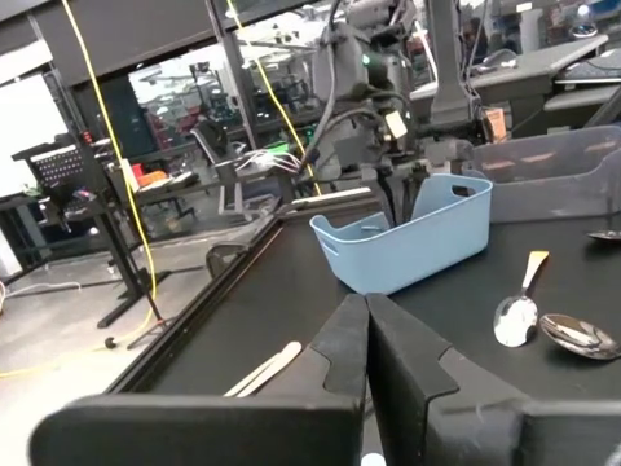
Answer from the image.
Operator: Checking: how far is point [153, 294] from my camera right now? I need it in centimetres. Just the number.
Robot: 287.0
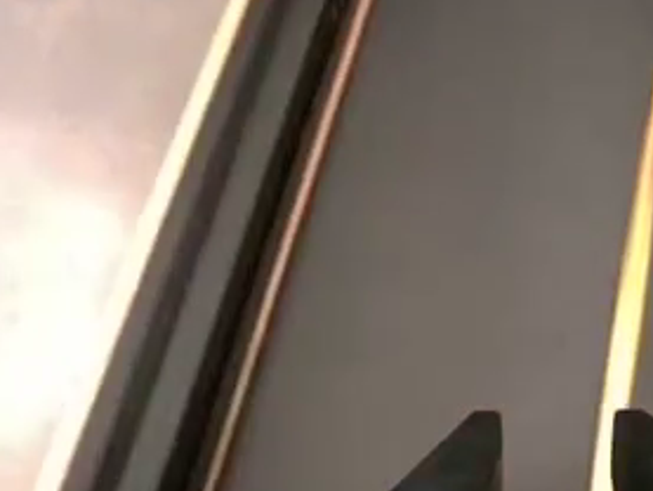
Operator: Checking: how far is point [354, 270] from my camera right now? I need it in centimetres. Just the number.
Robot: 18.7
